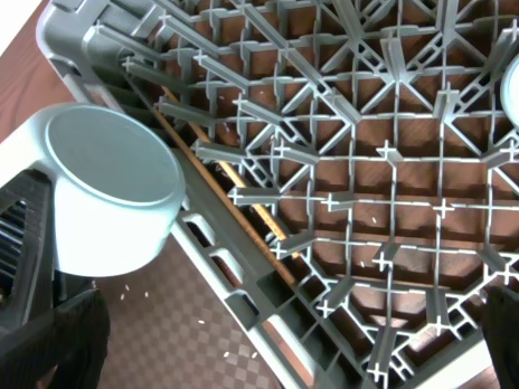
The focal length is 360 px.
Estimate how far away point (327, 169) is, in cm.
34.6
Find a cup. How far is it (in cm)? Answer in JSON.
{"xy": [109, 164], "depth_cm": 20.1}
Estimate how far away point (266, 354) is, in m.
0.261
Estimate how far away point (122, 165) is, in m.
0.205
